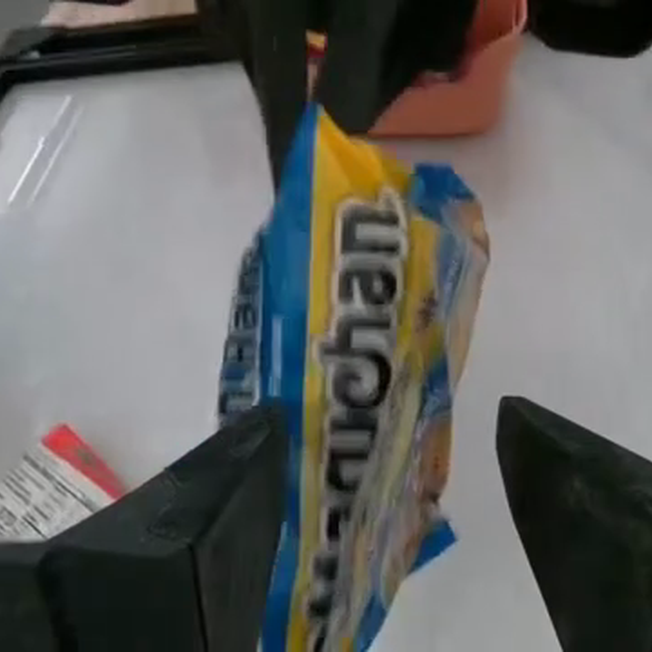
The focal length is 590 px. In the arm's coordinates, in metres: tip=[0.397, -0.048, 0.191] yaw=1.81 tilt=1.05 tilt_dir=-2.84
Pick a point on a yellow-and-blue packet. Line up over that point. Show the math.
Yellow-and-blue packet: at (366, 345)
Where the gripper would land: (399, 441)
Gap right in the picture ≈ -0.004 m
Gap up in the picture ≈ 0.012 m
Picture right, in the arm's axes = (cos(yaw), sin(yaw)) = (cos(1.81), sin(1.81)) = (-0.237, 0.972)
Picture up, in the arm's axes = (-sin(yaw), cos(yaw)) = (-0.972, -0.237)
Move = gap right × picture right + gap up × picture up = -0.004 × (-0.237, 0.972) + 0.012 × (-0.972, -0.237) = (-0.011, -0.007) m
Target = tip + move = (0.397, -0.048) + (-0.011, -0.007) = (0.386, -0.055) m
Distance to move = √((-0.011)² + (-0.007)²) = 0.013 m
Lined up to begin with (within 0.02 m)? 0.013 < 0.02, so yes
